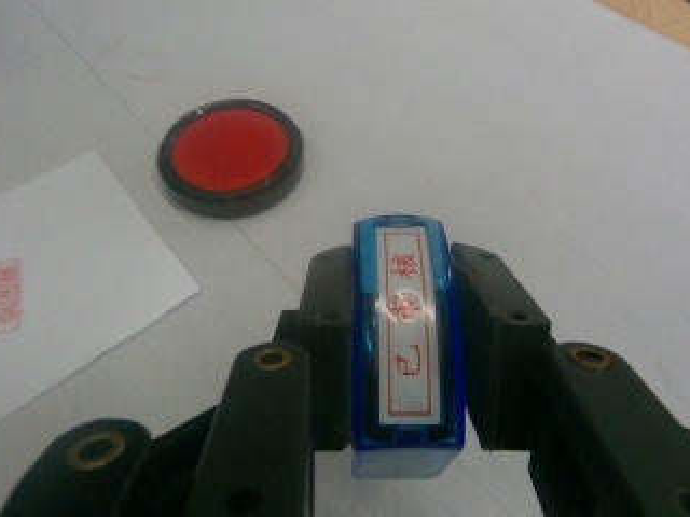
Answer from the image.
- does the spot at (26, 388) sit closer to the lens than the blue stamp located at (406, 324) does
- no
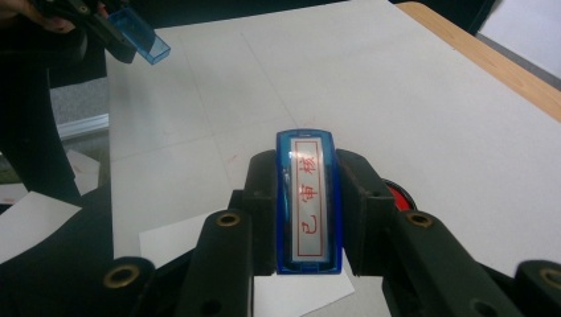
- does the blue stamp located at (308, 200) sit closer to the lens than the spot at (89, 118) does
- yes
